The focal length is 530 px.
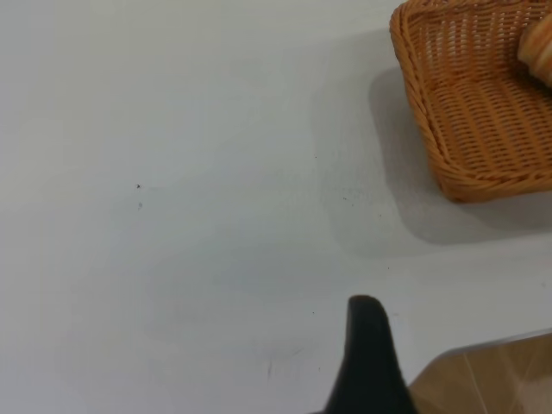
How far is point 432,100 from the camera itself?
1.688 ft

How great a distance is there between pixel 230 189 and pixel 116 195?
0.347ft

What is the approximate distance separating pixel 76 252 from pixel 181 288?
0.102 meters

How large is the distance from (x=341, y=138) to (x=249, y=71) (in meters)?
0.128

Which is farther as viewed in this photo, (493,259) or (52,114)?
(52,114)

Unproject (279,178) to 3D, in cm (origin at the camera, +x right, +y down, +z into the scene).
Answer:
(-0.3, -3.3, 49.5)

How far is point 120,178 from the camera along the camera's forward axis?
1.646 feet

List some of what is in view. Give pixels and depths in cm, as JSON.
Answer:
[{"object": "wooden floor", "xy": [492, 380], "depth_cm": 134.9}, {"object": "bread", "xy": [539, 47], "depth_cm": 47.5}, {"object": "basket", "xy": [466, 112], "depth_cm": 50.4}]

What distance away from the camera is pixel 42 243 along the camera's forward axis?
1.552 ft

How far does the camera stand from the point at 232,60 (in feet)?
1.854

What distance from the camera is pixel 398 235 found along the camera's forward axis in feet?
1.522

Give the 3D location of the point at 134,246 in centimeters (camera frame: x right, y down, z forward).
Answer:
(-13.1, 2.9, 46.8)

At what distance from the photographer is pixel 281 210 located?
18.87 inches

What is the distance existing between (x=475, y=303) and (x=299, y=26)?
0.347m

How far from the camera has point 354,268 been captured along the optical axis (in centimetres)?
45.1

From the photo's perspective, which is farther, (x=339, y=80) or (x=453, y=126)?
(x=339, y=80)

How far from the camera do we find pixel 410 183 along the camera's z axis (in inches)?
19.21

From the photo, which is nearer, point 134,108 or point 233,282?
point 233,282
